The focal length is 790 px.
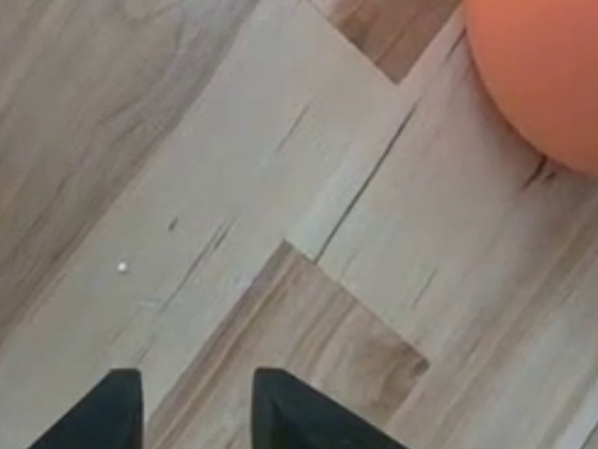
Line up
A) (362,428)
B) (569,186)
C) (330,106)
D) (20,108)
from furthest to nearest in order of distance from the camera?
(569,186) → (330,106) → (20,108) → (362,428)

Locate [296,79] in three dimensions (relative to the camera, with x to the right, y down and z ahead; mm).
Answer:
(-1, -29, 163)

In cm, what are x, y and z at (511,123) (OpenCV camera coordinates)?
(4.2, -2.0, 17.5)

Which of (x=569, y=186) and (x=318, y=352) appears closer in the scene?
(x=318, y=352)

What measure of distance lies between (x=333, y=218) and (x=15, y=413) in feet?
0.245

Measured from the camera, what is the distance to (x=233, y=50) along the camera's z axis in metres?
0.158

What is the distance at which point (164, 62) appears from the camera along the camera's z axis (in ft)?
0.499

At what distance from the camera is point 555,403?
191 millimetres

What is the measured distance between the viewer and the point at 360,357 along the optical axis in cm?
17.1

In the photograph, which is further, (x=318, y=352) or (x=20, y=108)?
(x=318, y=352)

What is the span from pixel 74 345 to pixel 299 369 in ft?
0.154

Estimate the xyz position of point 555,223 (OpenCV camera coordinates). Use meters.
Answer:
(0.055, 0.000, 0.189)

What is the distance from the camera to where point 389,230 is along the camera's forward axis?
0.566 feet

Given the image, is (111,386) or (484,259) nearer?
(111,386)

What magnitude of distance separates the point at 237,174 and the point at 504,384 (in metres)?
0.077

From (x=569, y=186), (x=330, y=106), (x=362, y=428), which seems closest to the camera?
(x=362, y=428)

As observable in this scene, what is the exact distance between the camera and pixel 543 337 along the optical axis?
0.189 meters

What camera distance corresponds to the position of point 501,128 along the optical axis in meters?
0.183

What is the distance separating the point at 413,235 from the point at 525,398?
0.047 meters

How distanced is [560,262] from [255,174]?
7.5 centimetres

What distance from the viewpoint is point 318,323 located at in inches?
6.55

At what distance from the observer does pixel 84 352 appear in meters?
0.146
